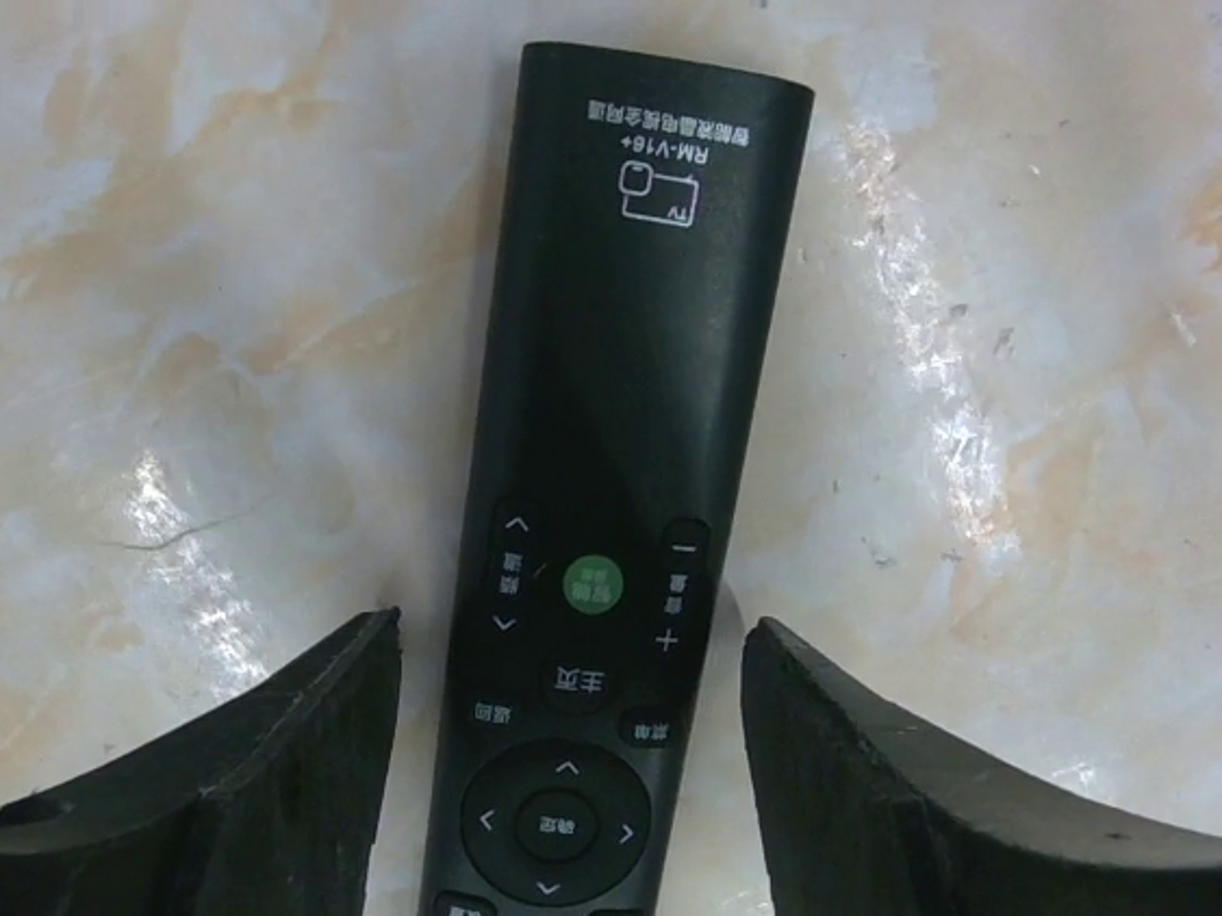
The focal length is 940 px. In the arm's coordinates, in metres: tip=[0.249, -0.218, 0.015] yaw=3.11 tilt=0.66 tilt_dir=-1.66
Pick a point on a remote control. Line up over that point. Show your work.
Remote control: at (658, 140)
Where the gripper would land: (562, 642)
Gap right in the picture ≈ 0.012 m
Gap up in the picture ≈ 0.072 m
Picture right, in the arm's axes = (cos(yaw), sin(yaw)) = (cos(3.11), sin(3.11)) = (-1.000, 0.032)
Picture up, in the arm's axes = (-sin(yaw), cos(yaw)) = (-0.032, -1.000)
Move = gap right × picture right + gap up × picture up = 0.012 × (-1.000, 0.032) + 0.072 × (-0.032, -1.000) = (-0.014, -0.072) m
Target = tip + move = (0.249, -0.218) + (-0.014, -0.072) = (0.235, -0.290) m
Distance to move = √((-0.014)² + (-0.072)²) = 0.073 m
Lined up to begin with (within 0.02 m)? 0.073 ≥ 0.02, so no
